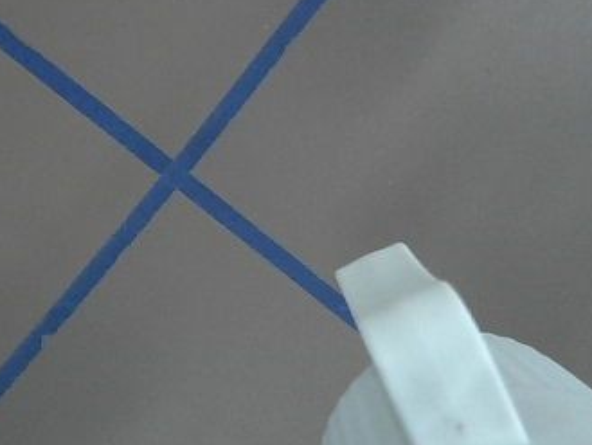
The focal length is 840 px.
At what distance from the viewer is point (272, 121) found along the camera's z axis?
0.408 meters

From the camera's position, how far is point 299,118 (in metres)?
0.409

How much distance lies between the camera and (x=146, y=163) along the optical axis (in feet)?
1.325

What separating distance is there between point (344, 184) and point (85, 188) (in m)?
0.126

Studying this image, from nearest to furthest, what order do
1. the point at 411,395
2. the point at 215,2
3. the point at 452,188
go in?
the point at 411,395
the point at 215,2
the point at 452,188

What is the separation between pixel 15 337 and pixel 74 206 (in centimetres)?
7.1

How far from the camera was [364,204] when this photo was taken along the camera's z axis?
1.377 ft

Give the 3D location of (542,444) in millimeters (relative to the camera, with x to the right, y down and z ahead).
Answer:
(41, 37, 142)

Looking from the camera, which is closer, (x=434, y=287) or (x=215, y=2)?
(x=434, y=287)

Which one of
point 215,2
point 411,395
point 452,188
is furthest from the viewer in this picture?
point 452,188

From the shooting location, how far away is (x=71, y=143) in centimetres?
39.8

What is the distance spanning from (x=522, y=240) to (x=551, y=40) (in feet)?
0.334

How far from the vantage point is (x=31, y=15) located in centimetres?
38.6

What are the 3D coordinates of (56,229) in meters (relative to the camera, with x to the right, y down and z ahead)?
(-0.116, 0.003, 0.404)

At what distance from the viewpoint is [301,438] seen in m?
0.435

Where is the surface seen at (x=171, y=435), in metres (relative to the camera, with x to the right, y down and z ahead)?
(-0.063, 0.107, 0.427)

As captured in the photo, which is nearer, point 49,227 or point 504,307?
point 49,227

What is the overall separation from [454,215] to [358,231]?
50 mm

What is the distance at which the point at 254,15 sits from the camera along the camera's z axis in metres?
0.398

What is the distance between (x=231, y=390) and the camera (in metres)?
0.427

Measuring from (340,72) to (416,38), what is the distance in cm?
4.1

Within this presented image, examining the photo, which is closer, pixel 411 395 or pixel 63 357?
pixel 411 395

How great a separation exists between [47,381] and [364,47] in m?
0.226
